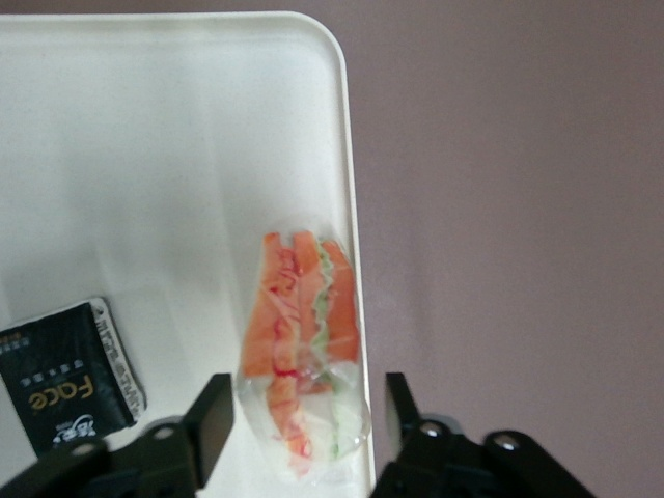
fingertips nearer the sandwich or the small black packet = sandwich
